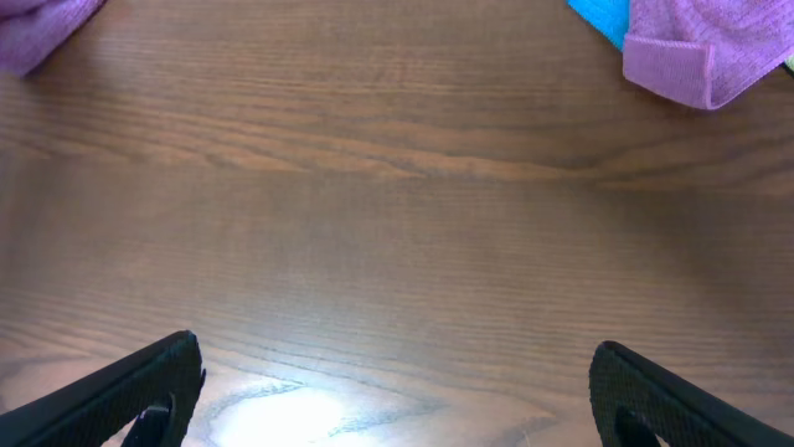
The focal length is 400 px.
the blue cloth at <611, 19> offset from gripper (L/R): 187 mm to the right
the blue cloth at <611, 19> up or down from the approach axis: up
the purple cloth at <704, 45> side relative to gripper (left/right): right
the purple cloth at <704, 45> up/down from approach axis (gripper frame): 67 mm up
